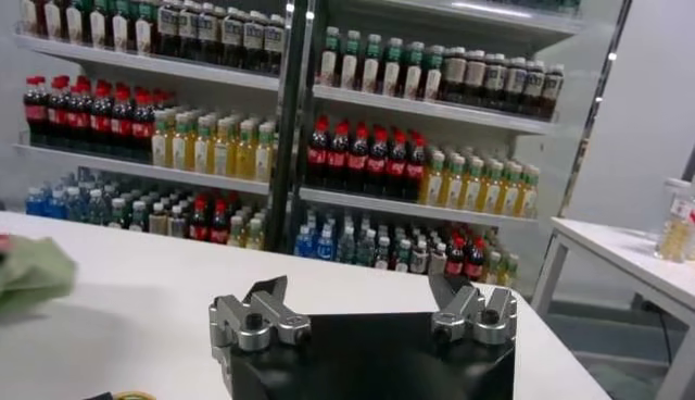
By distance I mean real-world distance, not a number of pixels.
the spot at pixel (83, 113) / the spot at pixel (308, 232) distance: 88.1 centimetres
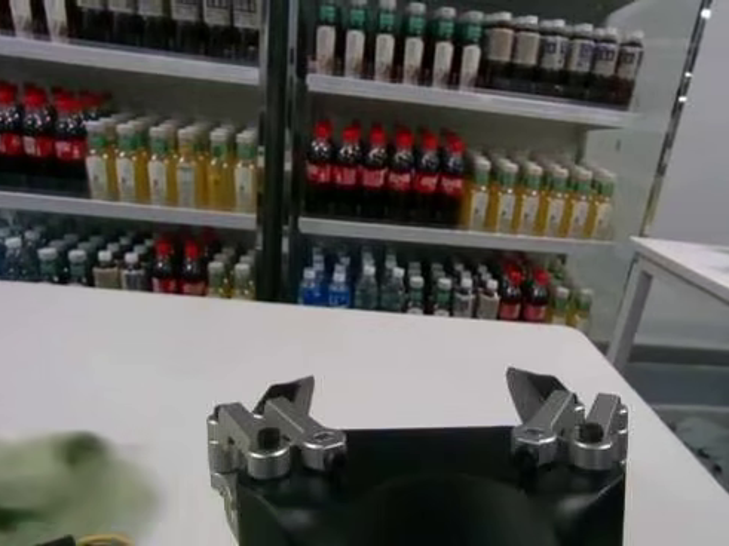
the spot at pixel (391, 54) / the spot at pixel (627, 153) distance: 70.0 centimetres
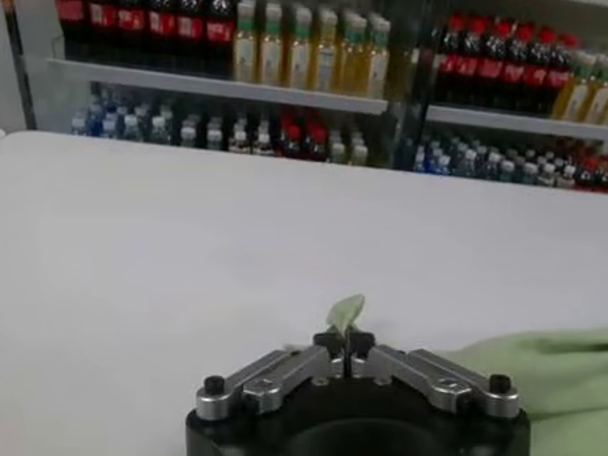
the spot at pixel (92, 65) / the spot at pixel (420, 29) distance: 83.4 centimetres
